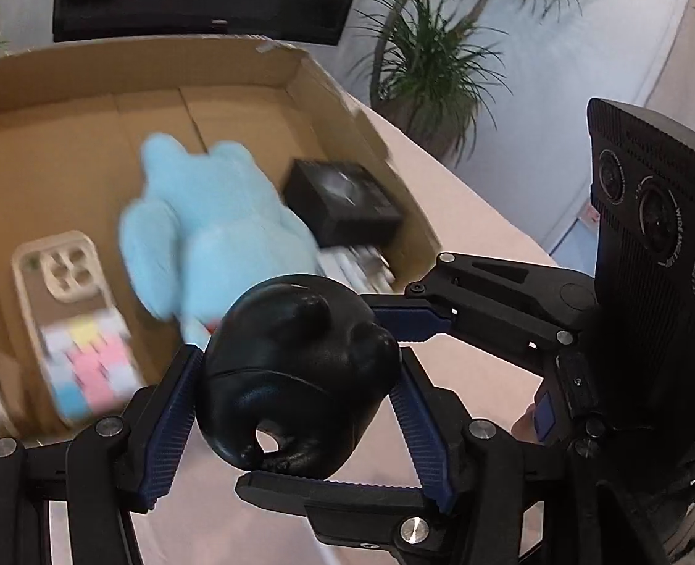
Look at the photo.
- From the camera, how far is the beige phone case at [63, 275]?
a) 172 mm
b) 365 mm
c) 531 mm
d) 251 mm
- d)
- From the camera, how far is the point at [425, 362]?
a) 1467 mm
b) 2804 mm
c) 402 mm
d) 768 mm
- c)
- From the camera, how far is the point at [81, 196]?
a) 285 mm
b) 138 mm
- a)
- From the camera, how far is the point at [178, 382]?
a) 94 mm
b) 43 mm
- a)
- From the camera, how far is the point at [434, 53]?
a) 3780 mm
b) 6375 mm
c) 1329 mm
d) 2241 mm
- c)
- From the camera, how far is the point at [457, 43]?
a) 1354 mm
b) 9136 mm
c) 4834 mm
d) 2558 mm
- a)
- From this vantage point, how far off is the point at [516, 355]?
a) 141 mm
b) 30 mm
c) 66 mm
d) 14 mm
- a)
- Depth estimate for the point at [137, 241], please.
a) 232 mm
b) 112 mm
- a)
